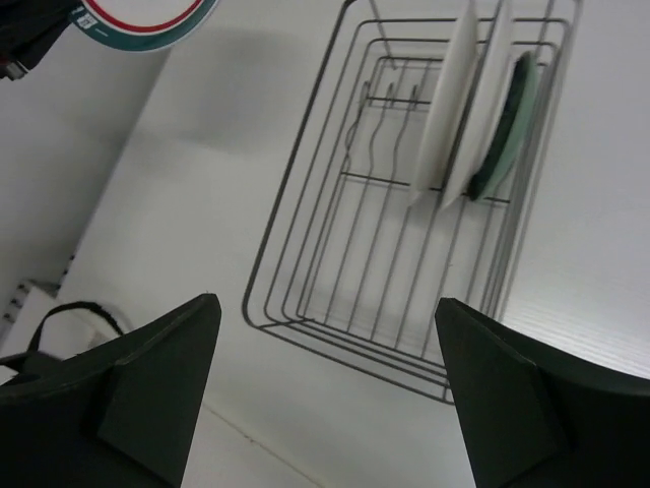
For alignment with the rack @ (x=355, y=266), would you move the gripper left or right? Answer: right
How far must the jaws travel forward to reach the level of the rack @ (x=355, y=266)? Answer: 231 mm
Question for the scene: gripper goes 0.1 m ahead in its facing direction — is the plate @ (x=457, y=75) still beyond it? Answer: yes
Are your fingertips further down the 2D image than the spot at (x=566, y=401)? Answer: no
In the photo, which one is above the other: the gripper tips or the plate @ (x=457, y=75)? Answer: the plate @ (x=457, y=75)
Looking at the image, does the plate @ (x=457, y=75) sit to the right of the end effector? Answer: yes
